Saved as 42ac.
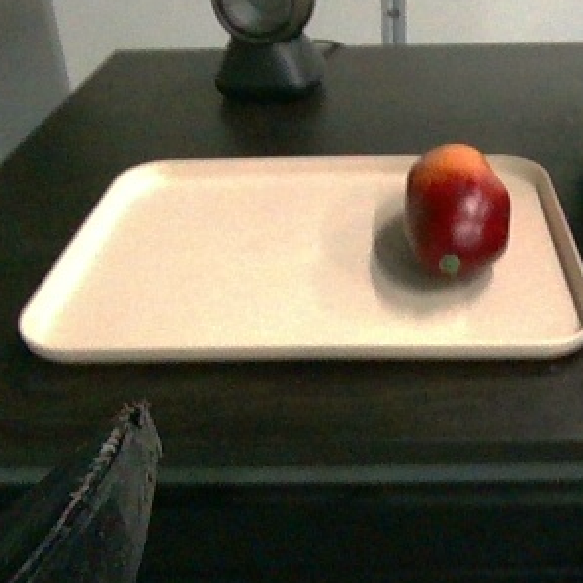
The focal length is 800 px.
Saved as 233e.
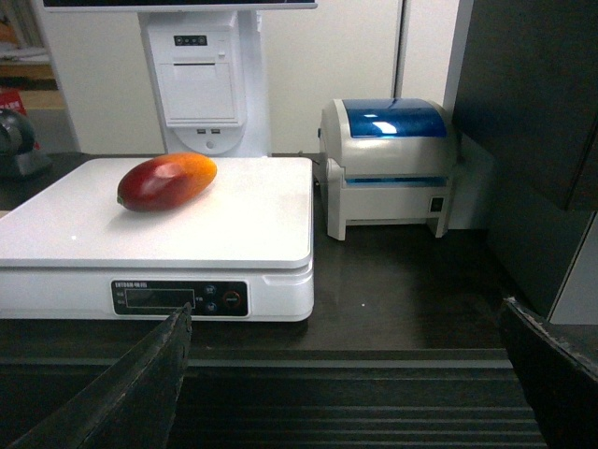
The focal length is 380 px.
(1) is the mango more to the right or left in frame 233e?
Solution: Left
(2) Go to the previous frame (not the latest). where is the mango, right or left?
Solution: Right
